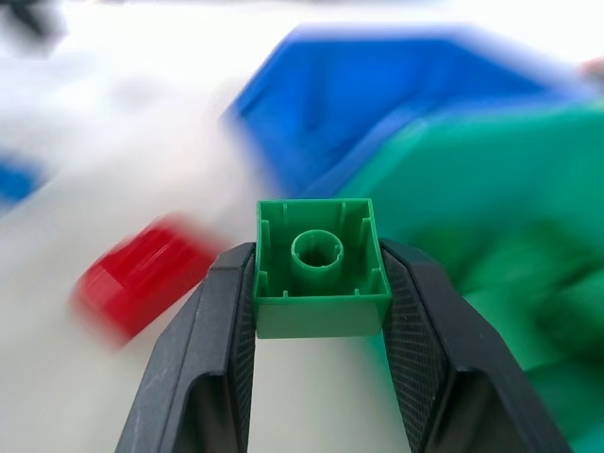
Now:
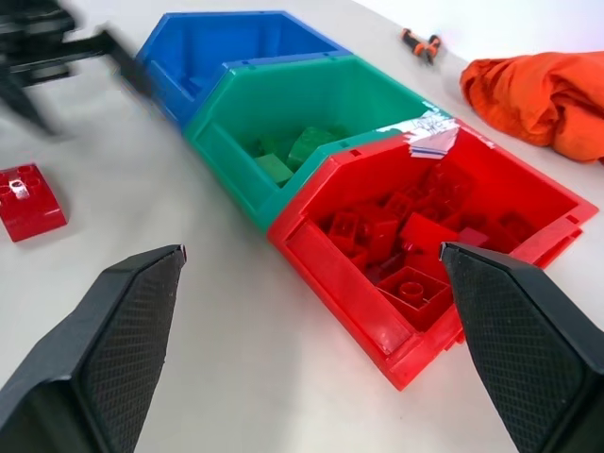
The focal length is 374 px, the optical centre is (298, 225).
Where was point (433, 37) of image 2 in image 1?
out of view
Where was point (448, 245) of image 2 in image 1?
on the gripper
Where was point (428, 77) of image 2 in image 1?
out of view
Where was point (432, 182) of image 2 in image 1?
out of view
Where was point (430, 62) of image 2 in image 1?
out of view
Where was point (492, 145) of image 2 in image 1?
out of view
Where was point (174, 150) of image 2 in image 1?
hidden
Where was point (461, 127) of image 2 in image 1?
out of view
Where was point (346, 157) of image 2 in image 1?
out of view
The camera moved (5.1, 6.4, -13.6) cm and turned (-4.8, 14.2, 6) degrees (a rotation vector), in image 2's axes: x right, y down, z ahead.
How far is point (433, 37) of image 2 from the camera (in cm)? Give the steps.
In image 1: out of view, so can't triangulate
Depth: about 66.5 cm
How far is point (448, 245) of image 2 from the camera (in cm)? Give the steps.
In image 1: it moves with the camera, so can't triangulate
Depth: about 10.0 cm
